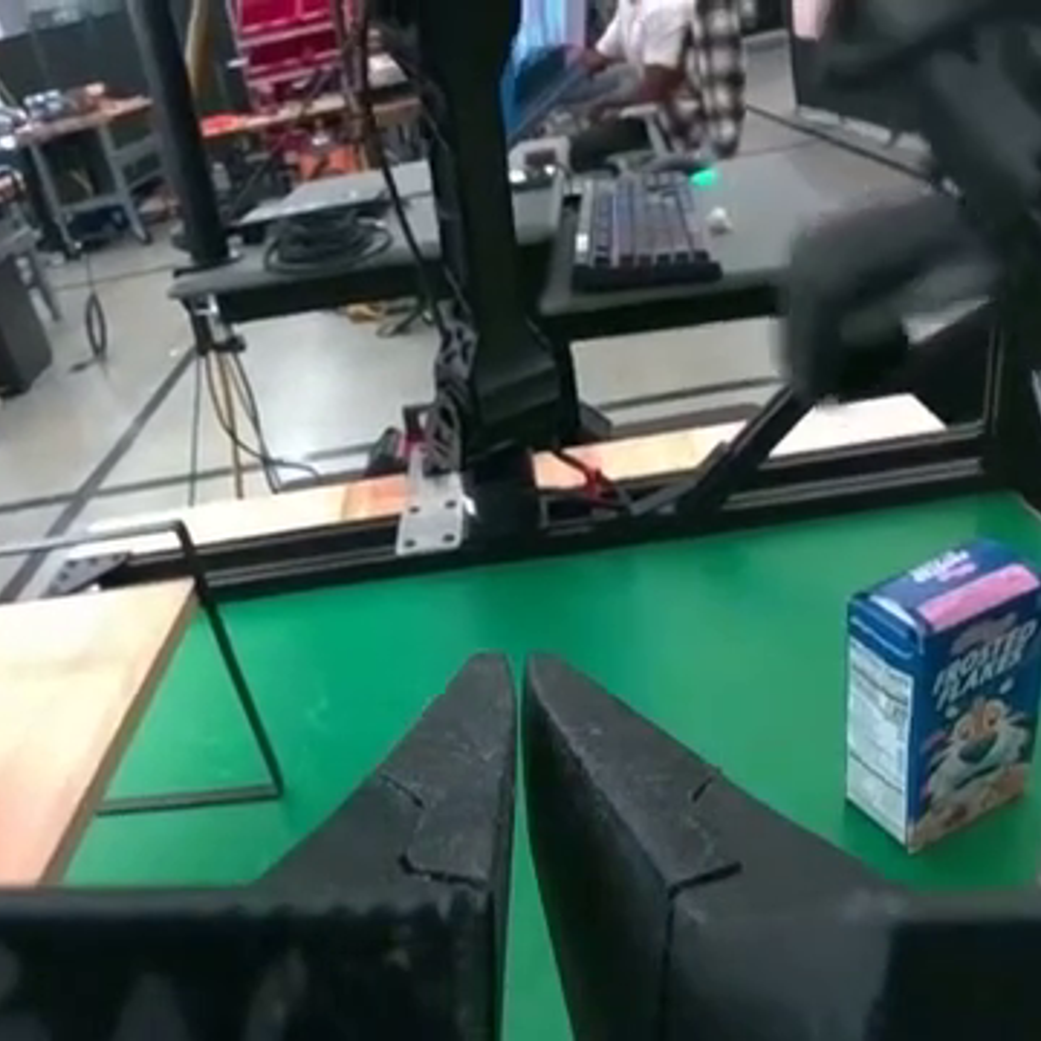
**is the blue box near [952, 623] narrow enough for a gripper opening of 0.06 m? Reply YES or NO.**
NO

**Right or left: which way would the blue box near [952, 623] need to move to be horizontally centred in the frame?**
left

